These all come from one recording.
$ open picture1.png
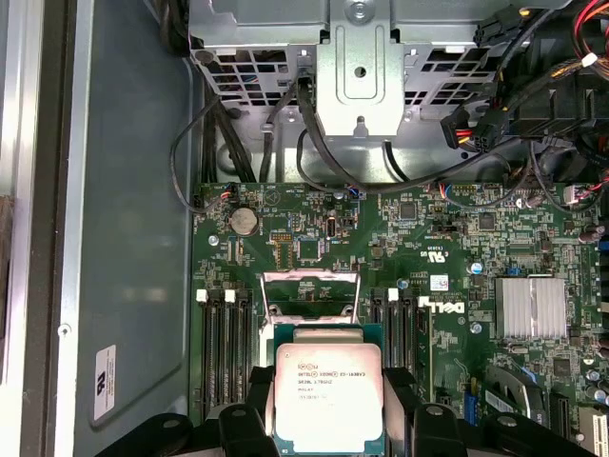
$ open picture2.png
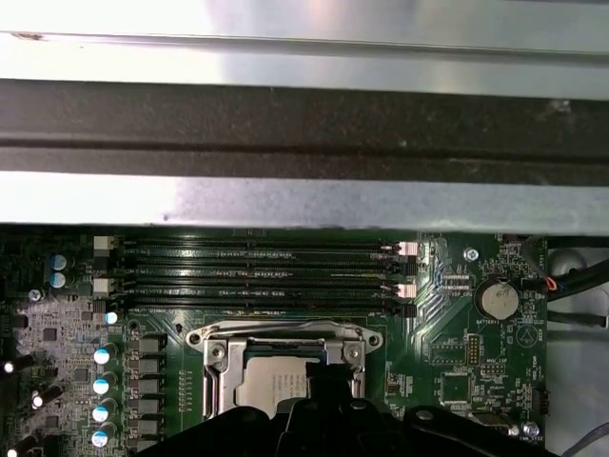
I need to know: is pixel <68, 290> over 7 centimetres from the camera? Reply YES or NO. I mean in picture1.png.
YES
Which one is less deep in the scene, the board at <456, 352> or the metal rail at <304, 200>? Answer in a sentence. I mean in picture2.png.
Comparing the board at <456, 352> and the metal rail at <304, 200>, the smaller distance from the camera belongs to the metal rail.
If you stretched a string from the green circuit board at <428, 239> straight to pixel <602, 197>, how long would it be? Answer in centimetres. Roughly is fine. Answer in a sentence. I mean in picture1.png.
distance from the green circuit board at <428, 239> to pixel <602, 197> is roughly 13 centimetres
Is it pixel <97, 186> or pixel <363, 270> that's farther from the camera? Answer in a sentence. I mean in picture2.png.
Given pixel <97, 186> and pixel <363, 270>, the farther one from the lens is pixel <363, 270>.
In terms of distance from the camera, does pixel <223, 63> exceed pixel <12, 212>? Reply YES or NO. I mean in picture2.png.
YES
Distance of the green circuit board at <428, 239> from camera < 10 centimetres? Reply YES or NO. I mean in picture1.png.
NO
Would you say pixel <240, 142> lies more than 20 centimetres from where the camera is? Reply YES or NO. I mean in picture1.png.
YES
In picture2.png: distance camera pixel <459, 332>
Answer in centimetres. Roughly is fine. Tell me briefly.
Pixel <459, 332> appears at a camera distance of 20 centimetres.
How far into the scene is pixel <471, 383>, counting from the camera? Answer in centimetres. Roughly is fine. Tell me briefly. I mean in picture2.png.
Pixel <471, 383> has a depth from the camera of 20 centimetres.
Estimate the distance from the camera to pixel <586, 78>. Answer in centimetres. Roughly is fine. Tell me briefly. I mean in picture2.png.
The depth of pixel <586, 78> is 23 centimetres.
